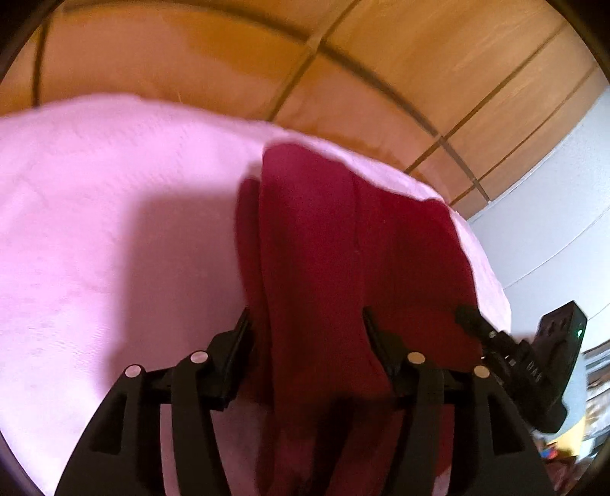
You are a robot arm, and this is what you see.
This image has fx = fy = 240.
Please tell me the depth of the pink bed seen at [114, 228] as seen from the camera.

11.6 cm, roughly.

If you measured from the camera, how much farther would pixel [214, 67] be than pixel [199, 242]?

That's about 5.1 cm.

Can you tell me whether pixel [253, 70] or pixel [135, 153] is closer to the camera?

That's pixel [135, 153].

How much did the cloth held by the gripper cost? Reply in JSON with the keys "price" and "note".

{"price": null, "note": "The photo doesn't show what the cloth cost."}

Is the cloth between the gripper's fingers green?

No, it's dark red.

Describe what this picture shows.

A black robotic gripper is at a bunched-up dark red cloth above a pink fabric surface, with a brown panelled surface behind it.

